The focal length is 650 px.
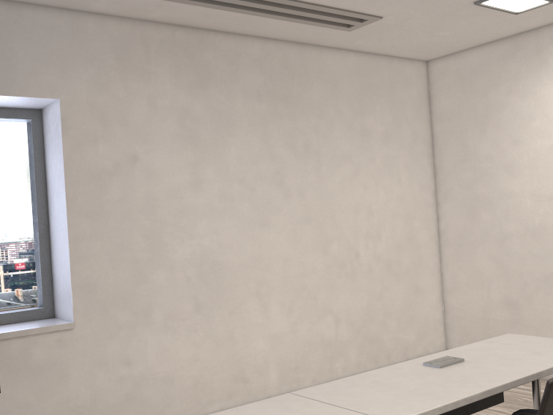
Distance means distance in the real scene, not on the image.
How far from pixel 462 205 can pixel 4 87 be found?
4.03 metres

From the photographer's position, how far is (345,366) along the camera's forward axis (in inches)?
215

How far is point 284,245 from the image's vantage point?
5.15 meters

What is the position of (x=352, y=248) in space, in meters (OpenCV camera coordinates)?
(0.66, 0.35, 5.59)

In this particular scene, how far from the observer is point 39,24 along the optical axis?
412 cm

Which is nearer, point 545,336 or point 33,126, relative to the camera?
point 33,126

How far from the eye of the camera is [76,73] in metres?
4.24

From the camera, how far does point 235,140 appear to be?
194 inches

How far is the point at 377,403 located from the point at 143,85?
2951mm

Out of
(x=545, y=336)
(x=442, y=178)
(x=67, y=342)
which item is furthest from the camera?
(x=442, y=178)

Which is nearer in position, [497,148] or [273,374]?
[273,374]

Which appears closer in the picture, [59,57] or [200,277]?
[59,57]

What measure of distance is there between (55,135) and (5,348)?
1.37 metres

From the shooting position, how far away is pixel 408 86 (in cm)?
612

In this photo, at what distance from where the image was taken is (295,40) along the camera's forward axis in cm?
528

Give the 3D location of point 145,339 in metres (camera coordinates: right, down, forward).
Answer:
(-0.89, 0.90, 4.42)

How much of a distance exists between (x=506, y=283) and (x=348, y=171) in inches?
67.6

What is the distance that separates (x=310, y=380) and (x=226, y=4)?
116 inches

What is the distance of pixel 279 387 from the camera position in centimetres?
505

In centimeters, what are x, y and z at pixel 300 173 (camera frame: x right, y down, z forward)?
(19, -27, 529)

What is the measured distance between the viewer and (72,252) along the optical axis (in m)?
4.15

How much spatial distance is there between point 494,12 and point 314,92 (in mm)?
1524

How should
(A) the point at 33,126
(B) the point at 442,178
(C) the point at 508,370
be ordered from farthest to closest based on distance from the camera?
(B) the point at 442,178, (A) the point at 33,126, (C) the point at 508,370
